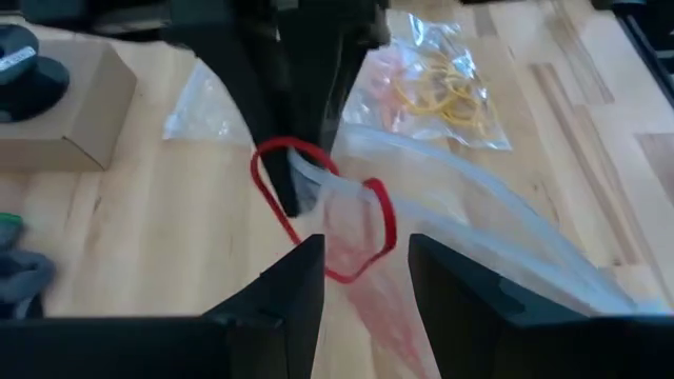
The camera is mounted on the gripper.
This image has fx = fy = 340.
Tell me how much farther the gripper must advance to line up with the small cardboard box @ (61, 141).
15.7 centimeters
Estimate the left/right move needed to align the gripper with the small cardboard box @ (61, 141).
22.1 centimeters to the left
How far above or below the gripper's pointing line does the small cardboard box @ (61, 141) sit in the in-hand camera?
0.4 centimeters up
